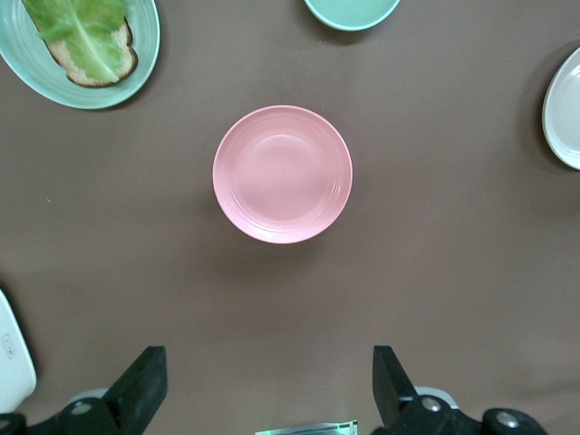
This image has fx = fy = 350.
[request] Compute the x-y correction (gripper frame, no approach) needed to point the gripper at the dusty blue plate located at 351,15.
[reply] Right by 85 mm, then up by 303 mm.
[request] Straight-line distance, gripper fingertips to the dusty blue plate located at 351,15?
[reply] 447 mm.
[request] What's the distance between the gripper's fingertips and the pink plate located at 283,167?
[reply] 378 mm.
